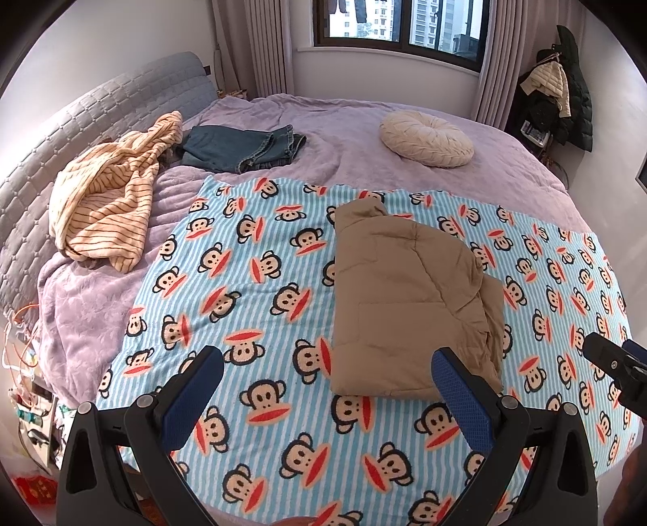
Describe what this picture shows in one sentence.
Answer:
Two black grippers with blue pads reach over a bed with a cartoon-print blanket, where folded brown padded clothing, dark blue jeans, a striped garment and a round cushion are lying.
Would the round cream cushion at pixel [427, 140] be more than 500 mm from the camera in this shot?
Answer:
yes
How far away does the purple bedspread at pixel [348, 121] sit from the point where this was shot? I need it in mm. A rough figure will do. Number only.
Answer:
1028
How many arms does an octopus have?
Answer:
Eight arms
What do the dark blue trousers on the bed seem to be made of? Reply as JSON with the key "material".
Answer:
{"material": "denim"}
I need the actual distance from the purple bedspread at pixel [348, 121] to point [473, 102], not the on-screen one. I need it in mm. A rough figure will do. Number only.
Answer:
1255
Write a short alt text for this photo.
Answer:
Robot grippers above a bed with clothes lying on it.
